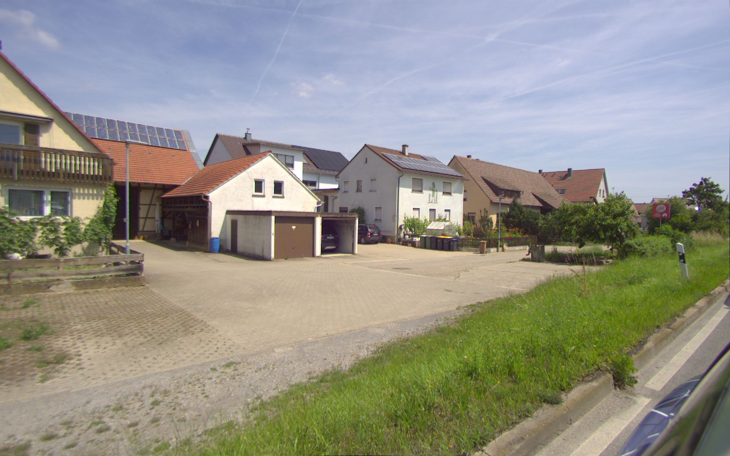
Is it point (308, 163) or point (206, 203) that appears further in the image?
point (308, 163)

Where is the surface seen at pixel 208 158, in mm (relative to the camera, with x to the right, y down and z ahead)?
(-17275, -7150, 42990)

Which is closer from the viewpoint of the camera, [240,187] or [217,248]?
[217,248]

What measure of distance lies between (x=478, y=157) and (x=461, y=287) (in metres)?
45.0

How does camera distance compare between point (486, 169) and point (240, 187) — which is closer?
point (240, 187)

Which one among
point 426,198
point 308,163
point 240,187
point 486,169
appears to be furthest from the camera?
point 486,169

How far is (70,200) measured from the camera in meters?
15.9

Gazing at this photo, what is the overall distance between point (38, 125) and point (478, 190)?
4132cm

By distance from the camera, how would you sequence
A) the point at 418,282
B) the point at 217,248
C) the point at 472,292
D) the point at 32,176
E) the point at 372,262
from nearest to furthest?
1. the point at 472,292
2. the point at 418,282
3. the point at 32,176
4. the point at 372,262
5. the point at 217,248

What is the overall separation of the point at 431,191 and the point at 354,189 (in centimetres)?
774

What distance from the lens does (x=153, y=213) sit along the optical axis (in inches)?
1271

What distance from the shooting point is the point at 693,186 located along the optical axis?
5041 cm

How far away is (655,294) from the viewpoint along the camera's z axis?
686cm

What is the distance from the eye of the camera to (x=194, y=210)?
25.5 m

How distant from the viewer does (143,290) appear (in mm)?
10502

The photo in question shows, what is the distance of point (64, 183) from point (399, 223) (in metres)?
24.7

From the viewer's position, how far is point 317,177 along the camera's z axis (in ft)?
142

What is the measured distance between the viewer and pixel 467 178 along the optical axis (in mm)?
40606

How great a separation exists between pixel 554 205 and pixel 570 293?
4948cm

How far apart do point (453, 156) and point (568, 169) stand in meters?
38.1

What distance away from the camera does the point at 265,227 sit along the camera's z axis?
65.7 feet

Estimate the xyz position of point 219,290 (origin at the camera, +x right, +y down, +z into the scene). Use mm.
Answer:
(-3930, 1812, 10545)

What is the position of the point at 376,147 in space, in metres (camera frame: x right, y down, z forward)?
(1.61, -7.30, 37.65)
